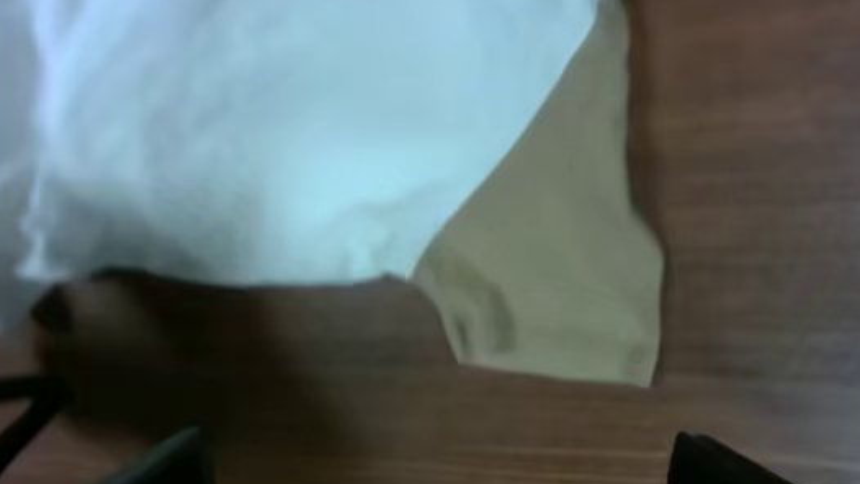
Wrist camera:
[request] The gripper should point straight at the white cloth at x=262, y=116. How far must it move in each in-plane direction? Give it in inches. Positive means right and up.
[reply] -3.3, 1.3
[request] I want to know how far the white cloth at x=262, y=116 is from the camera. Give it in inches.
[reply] 9.1
